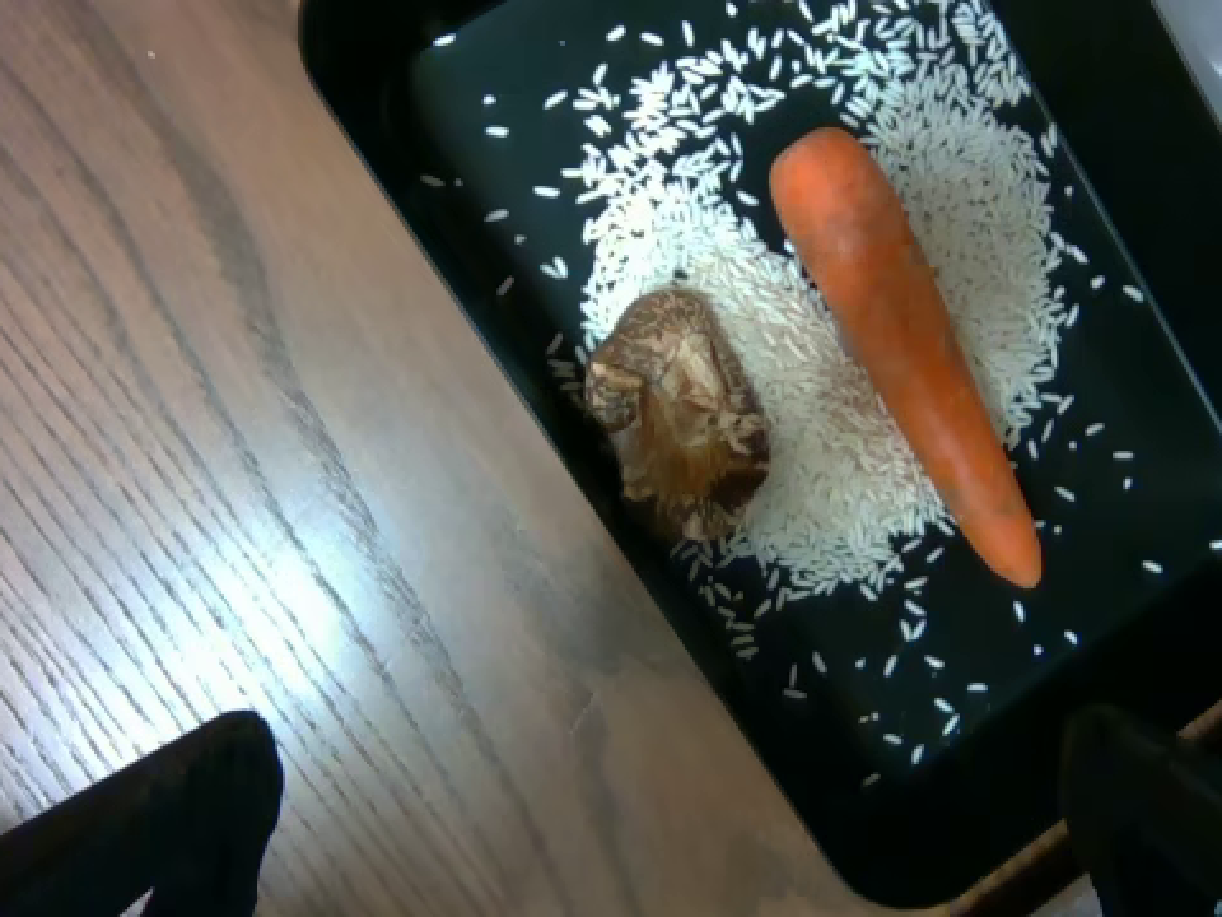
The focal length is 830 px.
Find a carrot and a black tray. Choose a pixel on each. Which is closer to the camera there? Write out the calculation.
Carrot: pixel (836, 202), depth ≈ 20.7 cm
Black tray: pixel (1210, 380), depth ≈ 25.1 cm
Compare the depths: 20.7 < 25.1
Answer: carrot
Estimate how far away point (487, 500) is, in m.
0.230
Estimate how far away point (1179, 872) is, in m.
0.076
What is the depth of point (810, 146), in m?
0.209
